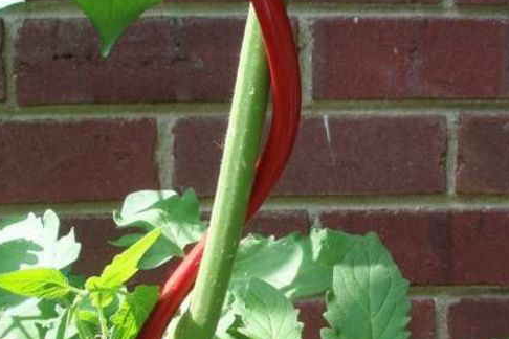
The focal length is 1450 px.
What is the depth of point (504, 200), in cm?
120.5
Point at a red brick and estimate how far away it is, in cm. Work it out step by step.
Pixel: (331, 160)
Edge pixels: (176, 154), (442, 156)
Apparent span = sqrt((442 - 176)**2 + (156 - 154)**2) = 266 px
True span ~ 21.6 cm
Distance from the camera = focal length * true span / apparent span = 1450 * 21.6 / 266 = 117.7 cm
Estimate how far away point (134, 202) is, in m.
0.903
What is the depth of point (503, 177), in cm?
119.4
